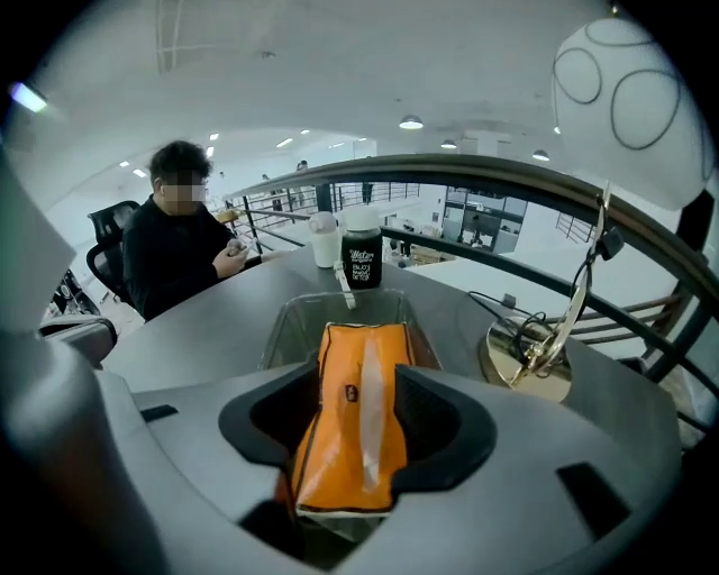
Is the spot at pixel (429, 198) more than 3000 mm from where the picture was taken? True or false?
true

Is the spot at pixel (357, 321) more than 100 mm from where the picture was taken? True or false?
true

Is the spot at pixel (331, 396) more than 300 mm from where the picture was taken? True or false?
false

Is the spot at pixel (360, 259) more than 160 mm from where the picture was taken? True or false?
true

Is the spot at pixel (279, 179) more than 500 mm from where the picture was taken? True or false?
true

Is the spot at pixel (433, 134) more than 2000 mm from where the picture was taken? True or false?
true

